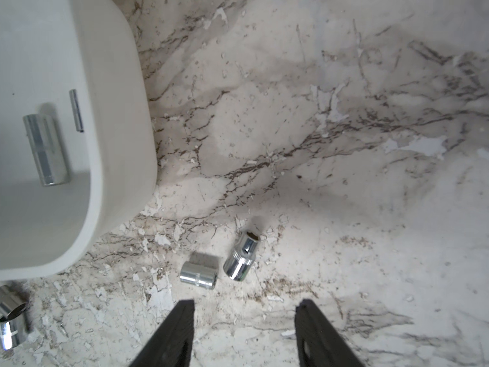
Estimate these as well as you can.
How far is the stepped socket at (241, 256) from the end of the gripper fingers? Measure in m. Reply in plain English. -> The straight-line distance between the gripper tips and the stepped socket at (241, 256) is 0.044 meters.
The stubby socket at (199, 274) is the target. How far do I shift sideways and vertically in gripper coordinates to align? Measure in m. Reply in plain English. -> The in-plane displacement from the gripper axis to the stubby socket at (199, 274) amounts to 0.028 meters to the left and 0.027 meters down.
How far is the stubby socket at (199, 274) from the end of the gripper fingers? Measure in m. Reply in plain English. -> The straight-line distance between the gripper tips and the stubby socket at (199, 274) is 0.062 meters.
